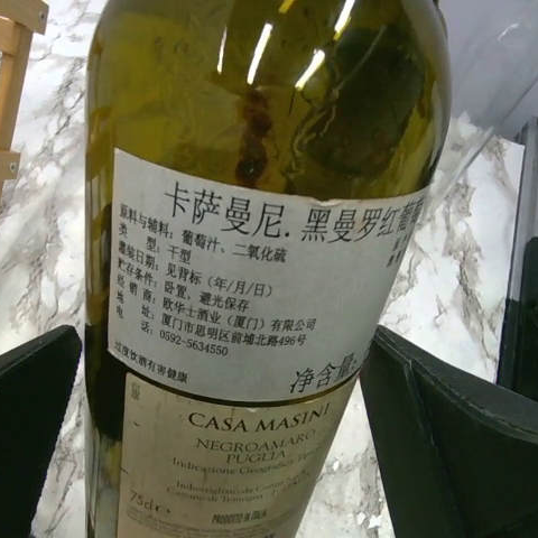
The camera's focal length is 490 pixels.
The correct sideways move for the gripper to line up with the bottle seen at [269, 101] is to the right.
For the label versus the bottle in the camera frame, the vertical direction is down.
